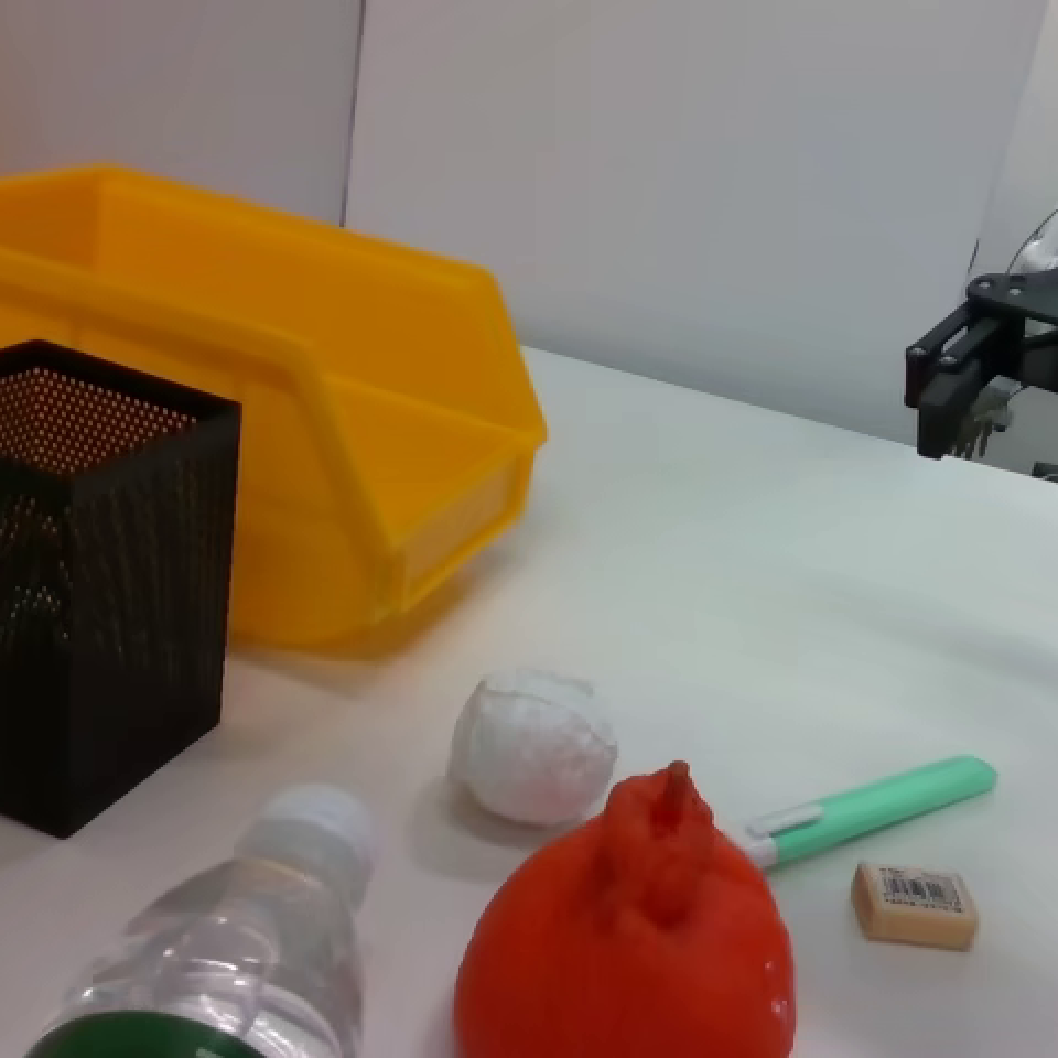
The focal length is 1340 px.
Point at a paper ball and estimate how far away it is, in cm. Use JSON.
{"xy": [532, 743], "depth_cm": 39.5}
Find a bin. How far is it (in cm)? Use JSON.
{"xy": [364, 353], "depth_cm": 56.2}
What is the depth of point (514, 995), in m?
0.29
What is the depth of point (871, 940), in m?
0.40
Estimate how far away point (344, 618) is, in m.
0.46
